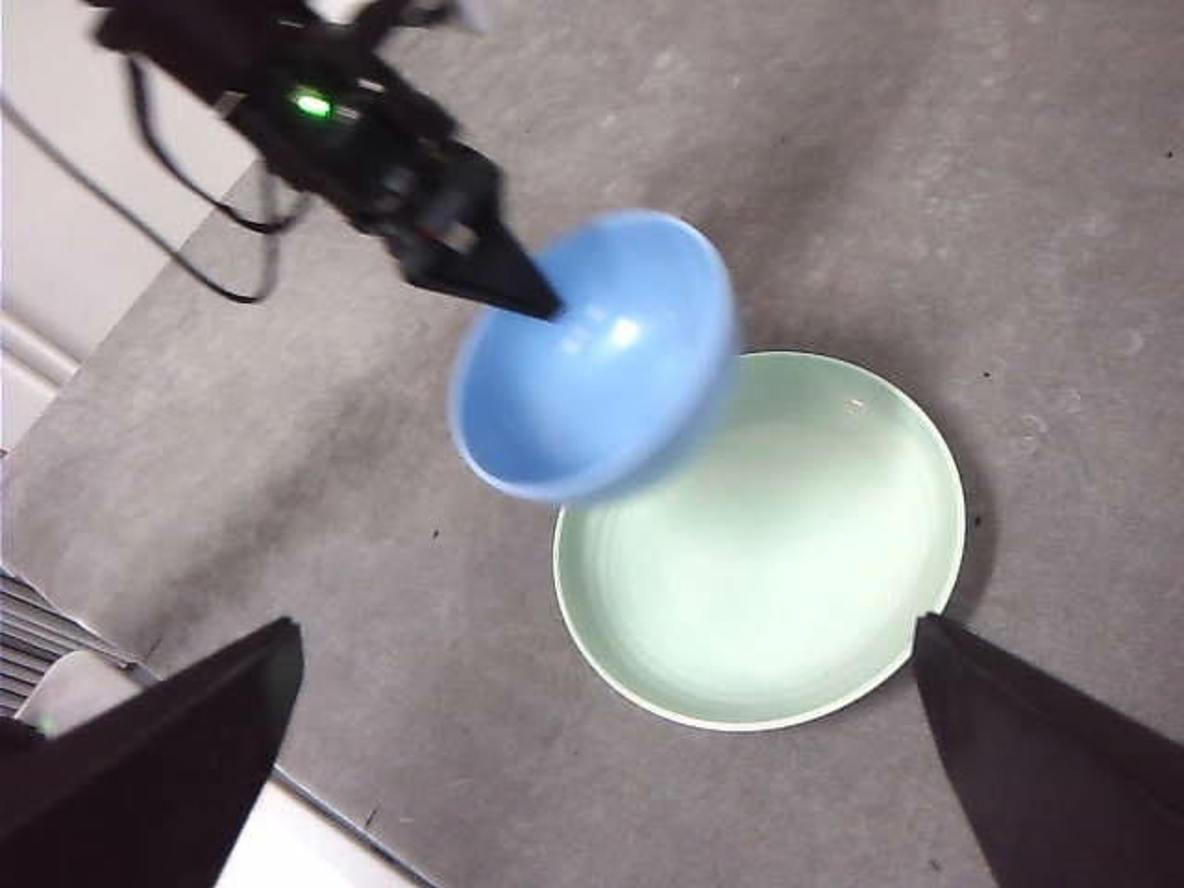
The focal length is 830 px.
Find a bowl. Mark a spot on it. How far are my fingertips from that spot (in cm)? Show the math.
Where the fingertips would meet: at (613, 641), depth: about 12.3 cm
Bowl: at (592, 361), depth: about 41.6 cm
Forward = object depth - fingertip depth = 41.6 - 12.3 = 29.3 cm
Right of the fingertips: about -0.8 cm
Down from the fingertips: about -7.0 cm
Straight-line distance = sqrt(forward^2 + right^2 + down^2) = sqrt(29.3^2 + (-0.8)^2 + (-7.0)^2) = 30.1 cm
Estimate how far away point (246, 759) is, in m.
0.11
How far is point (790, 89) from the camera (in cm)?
59.1
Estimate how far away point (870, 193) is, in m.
0.51
